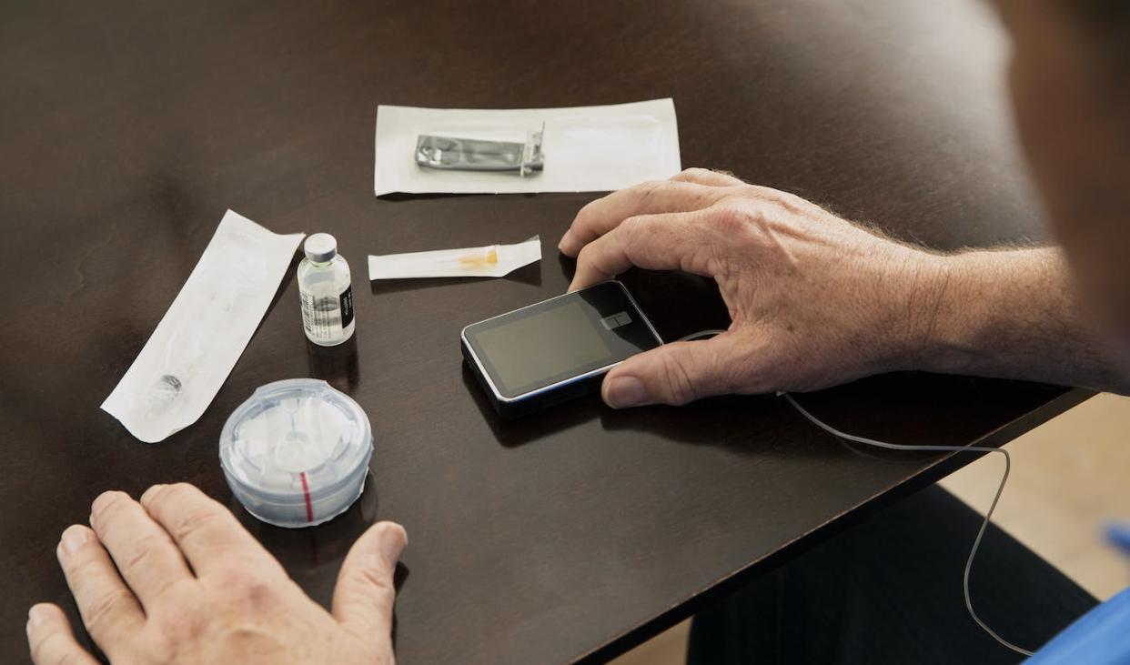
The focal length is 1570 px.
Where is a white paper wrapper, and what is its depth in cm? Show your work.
Position in the image: (565, 148)
Edges: (378, 153), (678, 144)
Size in the image = √((678 − 378)² + (153 − 144)²) = 300 px
True size ≈ 19.5 cm
Depth = focal length × true size / size in the image = 1570 × 19.5 / 300 = 102.0 cm
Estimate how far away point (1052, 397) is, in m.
0.89
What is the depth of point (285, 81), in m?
1.04
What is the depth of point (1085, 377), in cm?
87.9
